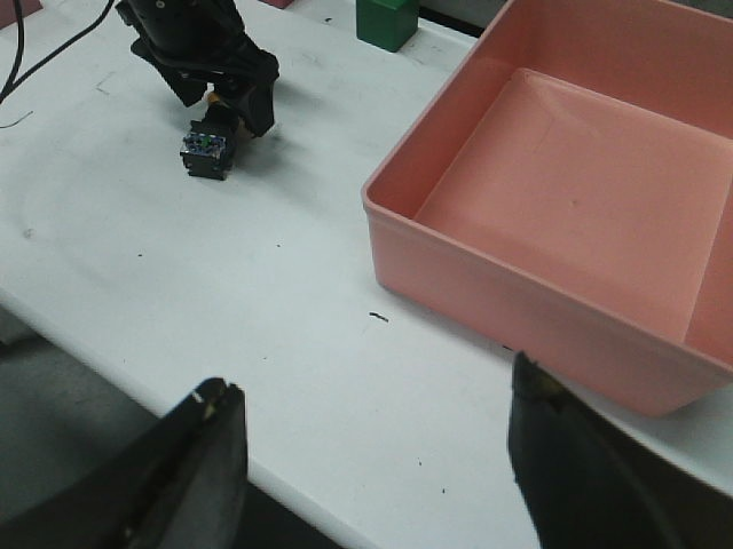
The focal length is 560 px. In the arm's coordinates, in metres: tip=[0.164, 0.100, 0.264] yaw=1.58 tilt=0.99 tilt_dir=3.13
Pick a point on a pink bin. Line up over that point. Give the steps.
Pink bin: pixel (551, 206)
Where the gripper would land: below the image
Offset right in the image ≈ 0.155 m
Offset up in the image ≈ 0.270 m
Image right, in the arm's axes = (cos(yaw), sin(yaw)) = (cos(1.58), sin(1.58)) = (-0.009, 1.000)
Image up, in the arm's axes = (-sin(yaw), cos(yaw)) = (-1.000, -0.009)
Move = offset right * image right + offset up * image up = 0.155 * (-0.009, 1.000) + 0.270 * (-1.000, -0.009) = (-0.271, 0.153) m
Target = tip + move = (0.164, 0.100) + (-0.271, 0.153) = (-0.107, 0.253) m
Distance to move = sqrt((-0.271)^2 + 0.153^2) = 0.311 m
Already lined up (within 0.02 m)? 0.311 >= 0.02, so no
